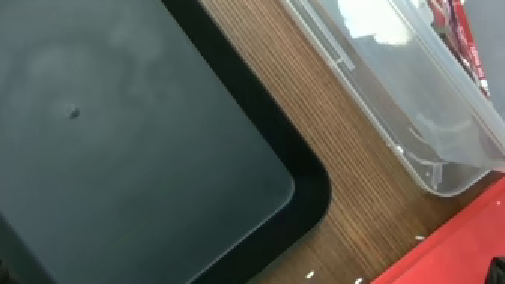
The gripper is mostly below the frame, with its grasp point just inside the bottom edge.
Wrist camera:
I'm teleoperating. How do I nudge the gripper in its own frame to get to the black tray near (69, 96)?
left: 10.8 centimetres, down: 4.9 centimetres, forward: 19.4 centimetres
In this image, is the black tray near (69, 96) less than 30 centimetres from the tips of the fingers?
yes
